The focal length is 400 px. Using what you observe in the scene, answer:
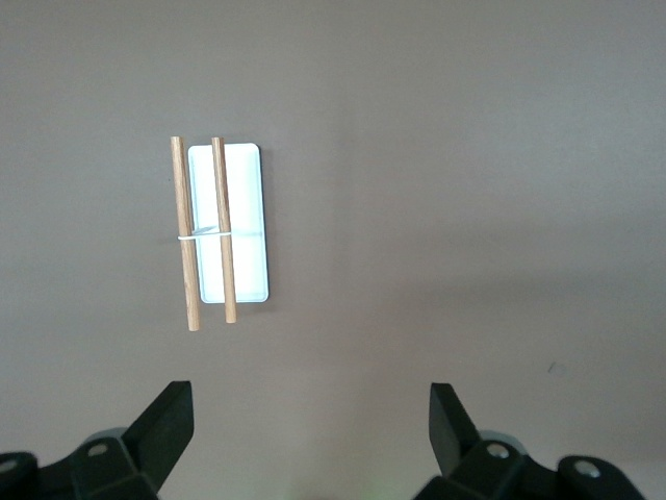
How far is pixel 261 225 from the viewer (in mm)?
612

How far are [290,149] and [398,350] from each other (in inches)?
13.89

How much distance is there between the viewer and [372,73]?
1.903 ft

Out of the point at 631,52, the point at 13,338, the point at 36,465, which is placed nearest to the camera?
the point at 36,465

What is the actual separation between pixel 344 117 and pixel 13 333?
0.64 m

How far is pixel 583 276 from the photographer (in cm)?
61.4

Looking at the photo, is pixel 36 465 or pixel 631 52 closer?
pixel 36 465

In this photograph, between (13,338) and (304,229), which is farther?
(13,338)

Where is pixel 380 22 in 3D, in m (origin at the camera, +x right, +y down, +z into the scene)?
(0.063, -0.330, 0.569)

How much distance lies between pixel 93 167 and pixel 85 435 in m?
0.45

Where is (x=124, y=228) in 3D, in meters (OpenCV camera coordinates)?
(-0.331, -0.040, 0.626)

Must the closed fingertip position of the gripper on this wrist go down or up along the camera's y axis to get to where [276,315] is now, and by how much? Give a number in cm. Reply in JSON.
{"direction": "down", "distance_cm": 3.4}

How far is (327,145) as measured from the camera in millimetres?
597

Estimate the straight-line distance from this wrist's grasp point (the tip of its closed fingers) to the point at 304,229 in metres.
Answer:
0.47

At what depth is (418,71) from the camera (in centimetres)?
57.8

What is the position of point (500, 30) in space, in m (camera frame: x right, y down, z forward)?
(0.232, -0.317, 0.566)

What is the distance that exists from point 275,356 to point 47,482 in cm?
55.8

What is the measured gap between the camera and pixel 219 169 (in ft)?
1.65

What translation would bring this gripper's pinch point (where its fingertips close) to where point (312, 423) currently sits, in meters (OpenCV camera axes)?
(-0.029, 0.217, 0.501)

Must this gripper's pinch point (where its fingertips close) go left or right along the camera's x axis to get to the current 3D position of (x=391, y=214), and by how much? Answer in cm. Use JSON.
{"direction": "right", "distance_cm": 9.4}

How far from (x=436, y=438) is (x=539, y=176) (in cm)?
55.7

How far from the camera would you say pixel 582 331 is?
0.63m

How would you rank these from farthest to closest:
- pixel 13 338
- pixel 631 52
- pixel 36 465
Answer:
1. pixel 13 338
2. pixel 631 52
3. pixel 36 465

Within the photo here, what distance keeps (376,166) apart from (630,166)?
1.225 ft

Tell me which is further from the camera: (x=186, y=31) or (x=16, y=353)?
(x=16, y=353)

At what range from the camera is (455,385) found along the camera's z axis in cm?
64.7

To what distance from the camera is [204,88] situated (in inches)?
23.26
